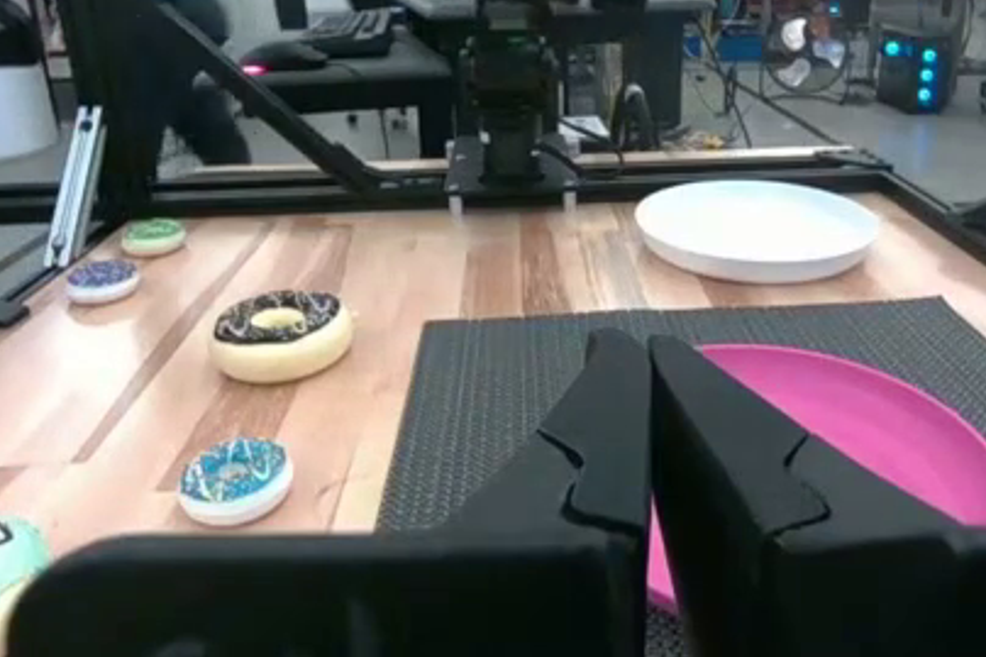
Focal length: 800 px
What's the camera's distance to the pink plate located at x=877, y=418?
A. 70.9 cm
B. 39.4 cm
B
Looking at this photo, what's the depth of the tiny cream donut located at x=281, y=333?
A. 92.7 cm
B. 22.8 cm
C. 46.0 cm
C
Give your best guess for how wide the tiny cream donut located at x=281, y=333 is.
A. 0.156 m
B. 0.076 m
B
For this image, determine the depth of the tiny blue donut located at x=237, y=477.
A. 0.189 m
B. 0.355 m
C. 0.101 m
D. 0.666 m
B
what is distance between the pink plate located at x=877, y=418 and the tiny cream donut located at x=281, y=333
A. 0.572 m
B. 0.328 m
B
